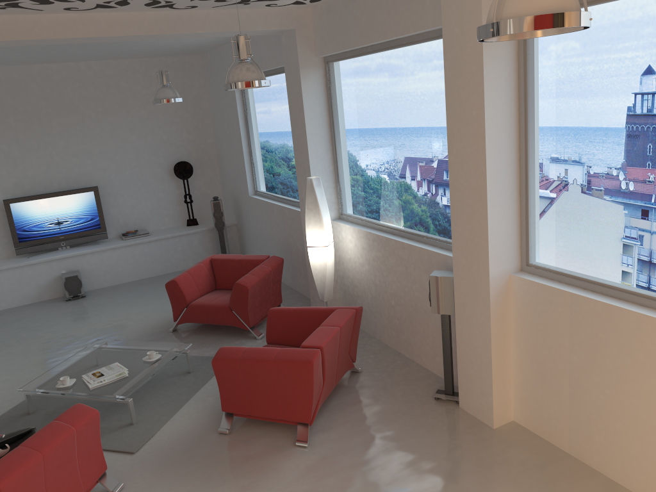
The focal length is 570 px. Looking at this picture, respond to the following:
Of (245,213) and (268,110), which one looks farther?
(245,213)

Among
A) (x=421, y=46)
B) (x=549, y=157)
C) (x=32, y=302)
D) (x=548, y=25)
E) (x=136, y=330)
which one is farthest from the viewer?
(x=32, y=302)

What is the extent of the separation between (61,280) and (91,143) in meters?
2.26

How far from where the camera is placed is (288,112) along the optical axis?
24.1ft

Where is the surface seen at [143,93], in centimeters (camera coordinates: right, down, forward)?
(-305, -252, 942)

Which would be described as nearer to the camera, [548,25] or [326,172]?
[548,25]

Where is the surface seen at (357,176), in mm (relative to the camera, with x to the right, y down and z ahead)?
(313, -746, 6095)

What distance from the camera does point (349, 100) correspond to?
5.91 metres

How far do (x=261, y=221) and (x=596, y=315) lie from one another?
5.93m

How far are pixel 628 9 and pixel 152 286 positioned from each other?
7503mm

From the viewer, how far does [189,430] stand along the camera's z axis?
4.75 metres

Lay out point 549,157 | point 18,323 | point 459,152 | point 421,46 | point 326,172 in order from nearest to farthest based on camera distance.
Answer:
point 549,157
point 459,152
point 421,46
point 326,172
point 18,323

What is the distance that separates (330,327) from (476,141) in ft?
6.23

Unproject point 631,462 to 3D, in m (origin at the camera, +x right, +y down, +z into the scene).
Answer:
(1.88, 1.34, 3.52)

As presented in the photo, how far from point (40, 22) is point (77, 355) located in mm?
3166

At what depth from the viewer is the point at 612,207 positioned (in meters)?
3.43

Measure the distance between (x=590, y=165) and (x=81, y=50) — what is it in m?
6.68

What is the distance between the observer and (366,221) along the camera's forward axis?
6070 mm

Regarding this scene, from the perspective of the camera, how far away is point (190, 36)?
5.71 m

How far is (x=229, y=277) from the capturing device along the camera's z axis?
713 cm

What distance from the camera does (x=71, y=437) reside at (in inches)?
145

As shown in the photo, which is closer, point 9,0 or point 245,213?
point 9,0

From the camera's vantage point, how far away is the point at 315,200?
5936 millimetres
